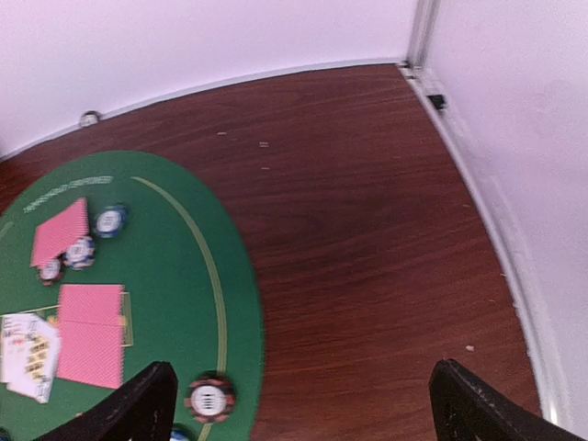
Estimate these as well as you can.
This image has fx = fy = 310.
The range from the camera to the spot at (143, 315) is 267 millimetres.
The range from the camera to the spot at (369, 392) is 230 millimetres.
The range from the camera to the spot at (278, 216) is 311 millimetres.
The range from the camera to the spot at (299, 135) is 360 millimetres.
The range from the camera to the spot at (54, 139) is 402 millimetres.
The range from the camera to the spot at (91, 67) is 356 millimetres.
The 3D distance between the spot at (299, 135) and the spot at (143, 315) comes to 262 millimetres.
